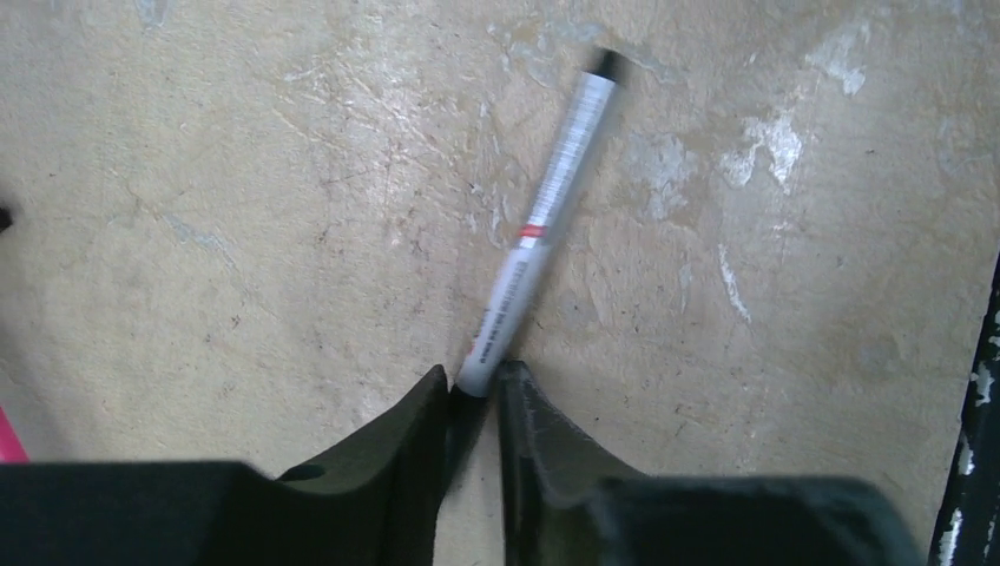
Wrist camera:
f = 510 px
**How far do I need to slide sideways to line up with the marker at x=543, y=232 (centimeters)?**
1.8 cm right, roughly.

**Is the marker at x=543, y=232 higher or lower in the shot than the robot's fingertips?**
The marker at x=543, y=232 is higher in the shot.

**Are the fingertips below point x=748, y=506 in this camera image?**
No.

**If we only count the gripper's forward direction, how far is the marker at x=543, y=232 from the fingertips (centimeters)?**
2.8 cm forward.

